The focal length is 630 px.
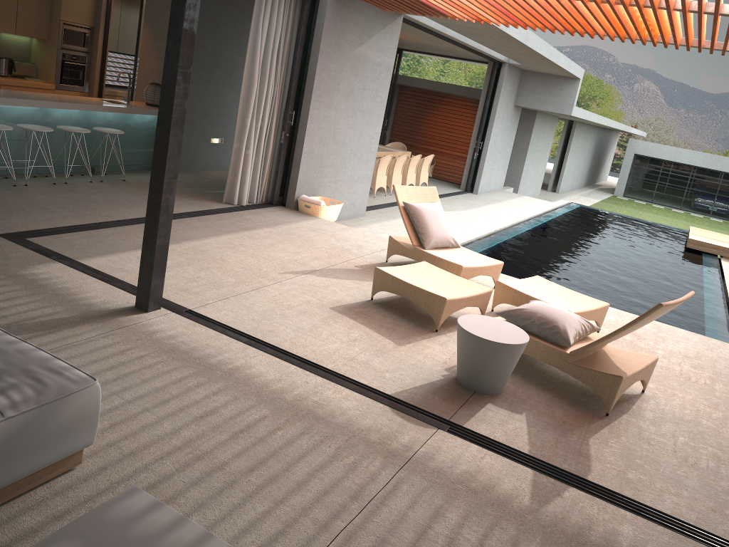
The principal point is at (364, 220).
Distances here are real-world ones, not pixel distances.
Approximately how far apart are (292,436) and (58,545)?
1.38m

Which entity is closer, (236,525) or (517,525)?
(236,525)

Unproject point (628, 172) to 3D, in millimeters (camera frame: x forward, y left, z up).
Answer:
(29944, -12588, 2281)

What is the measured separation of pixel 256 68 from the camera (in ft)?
25.0

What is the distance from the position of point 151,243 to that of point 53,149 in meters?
4.40

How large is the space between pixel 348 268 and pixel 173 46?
297cm

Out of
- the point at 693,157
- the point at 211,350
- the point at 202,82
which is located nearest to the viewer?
the point at 211,350

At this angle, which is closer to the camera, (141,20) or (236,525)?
(236,525)

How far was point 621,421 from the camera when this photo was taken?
4.04 metres

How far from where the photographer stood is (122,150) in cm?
865

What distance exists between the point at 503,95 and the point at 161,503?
1458 cm

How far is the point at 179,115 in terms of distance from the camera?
159 inches

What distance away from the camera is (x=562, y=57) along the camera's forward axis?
1333 cm

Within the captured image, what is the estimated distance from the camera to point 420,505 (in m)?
2.79

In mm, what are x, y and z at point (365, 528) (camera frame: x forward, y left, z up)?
(2573, -4, -1260)

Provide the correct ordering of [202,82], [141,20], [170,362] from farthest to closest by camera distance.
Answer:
[141,20]
[202,82]
[170,362]

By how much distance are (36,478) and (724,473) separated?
3.58m

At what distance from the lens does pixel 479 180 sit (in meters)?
15.7

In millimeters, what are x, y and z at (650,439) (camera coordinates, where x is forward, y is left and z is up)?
(3876, -1761, -1345)

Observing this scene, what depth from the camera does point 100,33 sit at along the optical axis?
9.88m

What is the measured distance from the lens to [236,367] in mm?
3722

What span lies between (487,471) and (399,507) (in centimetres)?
62

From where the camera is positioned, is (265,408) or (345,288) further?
(345,288)
